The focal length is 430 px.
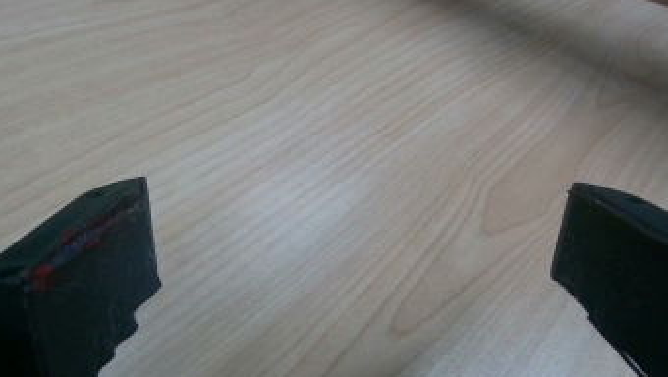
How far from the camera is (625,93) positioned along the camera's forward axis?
0.25m

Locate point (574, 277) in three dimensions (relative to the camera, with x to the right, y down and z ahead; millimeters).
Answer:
(48, 18, 87)

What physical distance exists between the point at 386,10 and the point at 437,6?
1.57 inches

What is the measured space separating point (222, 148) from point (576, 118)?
0.18m

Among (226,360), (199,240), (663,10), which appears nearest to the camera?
(226,360)

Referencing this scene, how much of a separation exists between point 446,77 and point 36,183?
7.79 inches

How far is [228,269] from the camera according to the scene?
14.0 centimetres

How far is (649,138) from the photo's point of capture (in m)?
0.23

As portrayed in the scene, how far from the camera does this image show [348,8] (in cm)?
26.4

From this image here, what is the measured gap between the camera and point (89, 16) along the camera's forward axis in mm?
216

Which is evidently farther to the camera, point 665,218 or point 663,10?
point 663,10

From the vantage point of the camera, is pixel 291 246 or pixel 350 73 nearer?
pixel 291 246

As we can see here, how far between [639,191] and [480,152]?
7.5 centimetres

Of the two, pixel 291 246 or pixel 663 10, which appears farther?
pixel 663 10

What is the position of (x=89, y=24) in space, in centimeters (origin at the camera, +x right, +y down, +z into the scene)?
(-12.6, -8.4, 21.1)

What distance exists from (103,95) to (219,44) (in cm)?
6.6

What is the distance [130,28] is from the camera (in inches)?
8.49

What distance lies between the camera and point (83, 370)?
65mm

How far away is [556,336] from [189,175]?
143mm

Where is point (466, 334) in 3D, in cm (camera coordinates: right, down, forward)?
(4.3, 4.8, 14.1)

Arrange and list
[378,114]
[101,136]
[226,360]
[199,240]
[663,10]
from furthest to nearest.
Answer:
[663,10], [378,114], [101,136], [199,240], [226,360]

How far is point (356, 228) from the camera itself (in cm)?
16.0

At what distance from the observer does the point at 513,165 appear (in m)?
0.20
